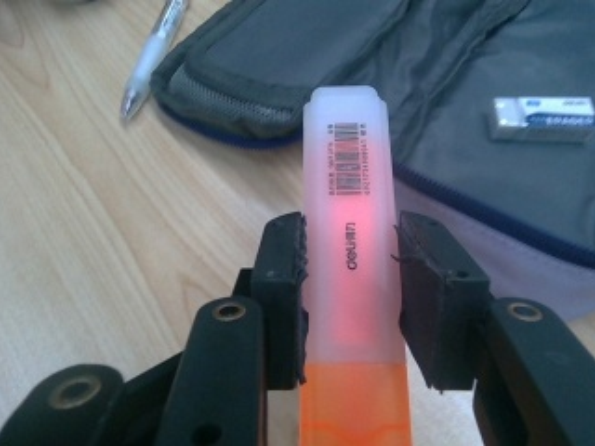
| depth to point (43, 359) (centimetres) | 15.5 |
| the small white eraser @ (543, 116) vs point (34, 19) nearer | small white eraser @ (543, 116) |
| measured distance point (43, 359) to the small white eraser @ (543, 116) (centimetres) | 22.8 |
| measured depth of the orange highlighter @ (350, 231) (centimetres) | 9.6 |
